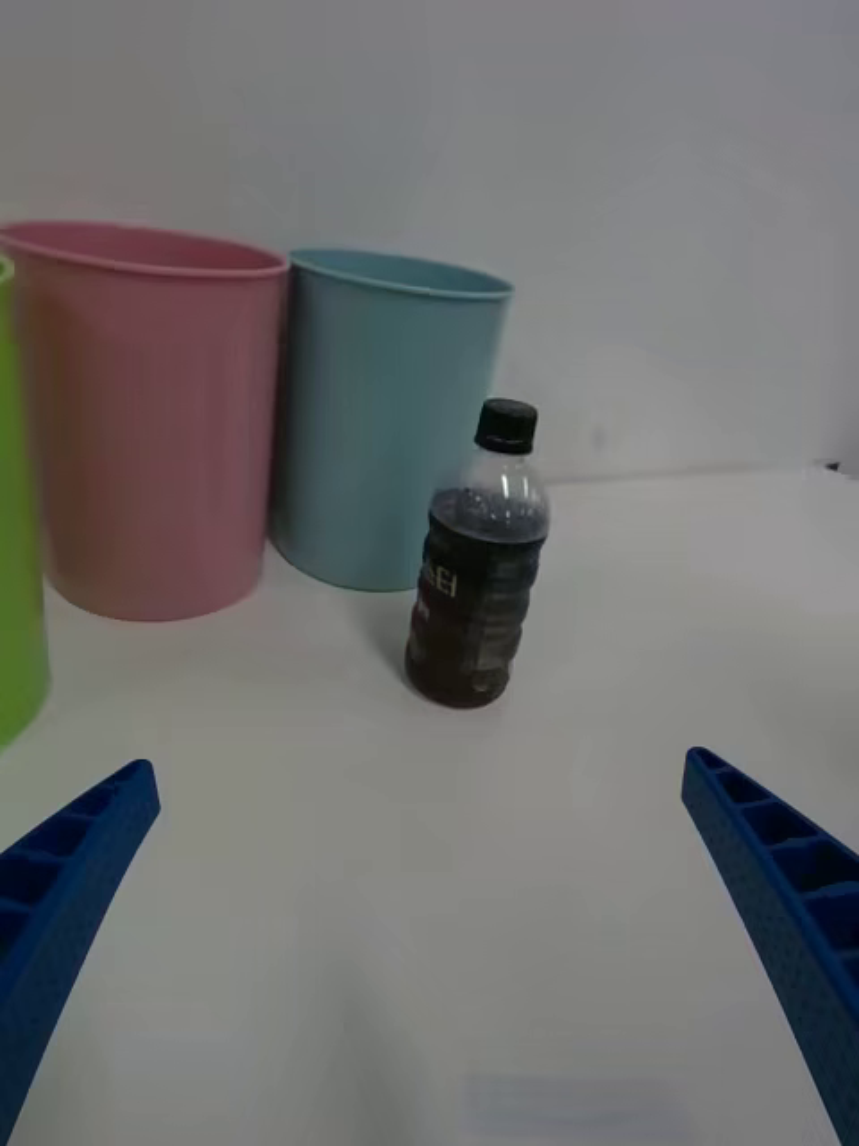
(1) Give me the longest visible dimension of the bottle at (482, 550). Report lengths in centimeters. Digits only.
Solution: 18
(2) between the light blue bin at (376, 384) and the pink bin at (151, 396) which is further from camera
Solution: light blue bin
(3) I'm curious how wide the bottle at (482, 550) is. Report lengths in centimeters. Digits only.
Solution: 6
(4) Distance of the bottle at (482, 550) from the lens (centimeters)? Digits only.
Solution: 38
